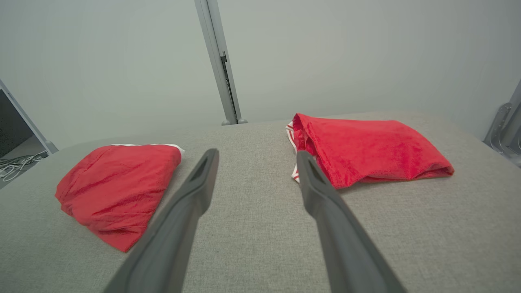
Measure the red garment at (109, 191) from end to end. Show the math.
True size ≈ 14.9 cm
Edges: (90, 229), (133, 145)
Size in the image = sqrt((133 - 90)^2 + (229 - 145)^2) = 94 px
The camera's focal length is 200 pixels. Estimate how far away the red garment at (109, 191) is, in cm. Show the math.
Depth = focal length * true size / size in the image = 200 * 14.9 / 94 = 31.7 cm
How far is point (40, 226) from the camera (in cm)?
30.9
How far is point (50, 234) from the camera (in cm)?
29.3
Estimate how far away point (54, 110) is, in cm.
89.7
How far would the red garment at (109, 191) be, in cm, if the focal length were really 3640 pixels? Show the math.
Depth = focal length * true size / size in the image = 3640 * 14.9 / 94 = 577.0 cm
